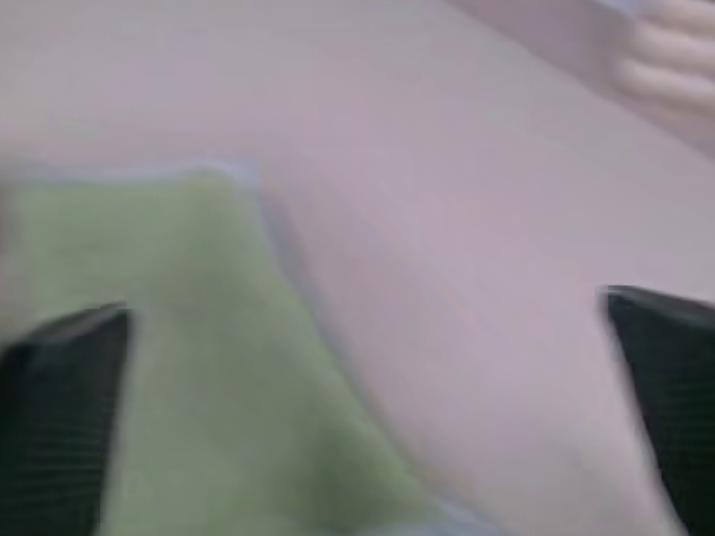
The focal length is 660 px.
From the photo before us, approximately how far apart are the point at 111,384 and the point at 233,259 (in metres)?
0.189

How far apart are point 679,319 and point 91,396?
0.075 m

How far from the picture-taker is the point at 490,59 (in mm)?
520

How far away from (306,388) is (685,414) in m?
0.155

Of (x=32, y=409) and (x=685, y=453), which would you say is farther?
(x=685, y=453)

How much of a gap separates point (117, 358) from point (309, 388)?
0.140 m

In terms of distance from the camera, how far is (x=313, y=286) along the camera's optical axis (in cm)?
26.9

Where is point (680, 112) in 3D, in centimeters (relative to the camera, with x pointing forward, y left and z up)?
(49.6, -23.3, 11.2)

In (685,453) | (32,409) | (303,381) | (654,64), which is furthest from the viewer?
(654,64)

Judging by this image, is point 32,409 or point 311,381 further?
point 311,381

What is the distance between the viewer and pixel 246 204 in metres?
0.307

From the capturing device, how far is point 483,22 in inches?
23.34

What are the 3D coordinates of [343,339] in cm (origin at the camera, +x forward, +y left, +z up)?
(24.8, 0.6, -2.7)

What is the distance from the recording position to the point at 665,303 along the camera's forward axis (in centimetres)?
9.4

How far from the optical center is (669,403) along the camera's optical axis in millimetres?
88

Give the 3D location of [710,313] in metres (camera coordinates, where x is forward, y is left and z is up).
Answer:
(0.086, -0.045, -0.006)

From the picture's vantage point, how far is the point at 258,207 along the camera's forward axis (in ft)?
1.006

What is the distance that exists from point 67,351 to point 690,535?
7.8cm

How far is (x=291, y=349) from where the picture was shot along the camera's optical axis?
240mm

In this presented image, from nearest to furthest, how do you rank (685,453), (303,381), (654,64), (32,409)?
(32,409), (685,453), (303,381), (654,64)

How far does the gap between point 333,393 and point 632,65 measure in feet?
1.374

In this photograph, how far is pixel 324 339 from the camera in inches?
9.70

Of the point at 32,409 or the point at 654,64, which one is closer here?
the point at 32,409
